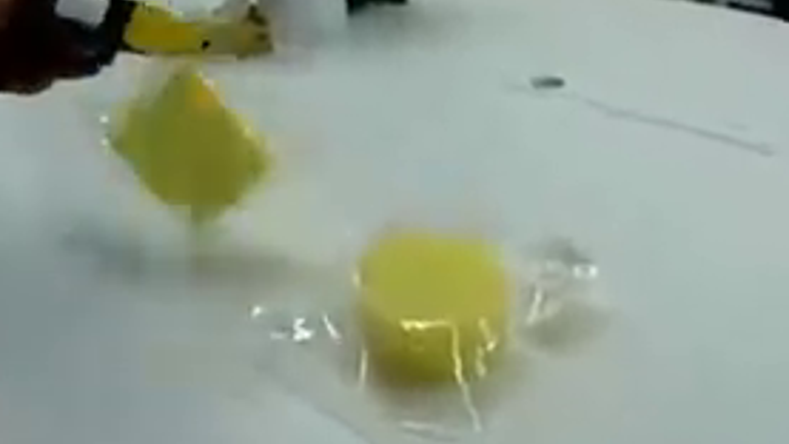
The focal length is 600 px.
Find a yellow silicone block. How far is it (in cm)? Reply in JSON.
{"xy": [434, 300], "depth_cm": 28.2}
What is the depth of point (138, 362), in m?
0.32
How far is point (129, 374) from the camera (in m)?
0.31
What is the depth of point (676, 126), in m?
0.50
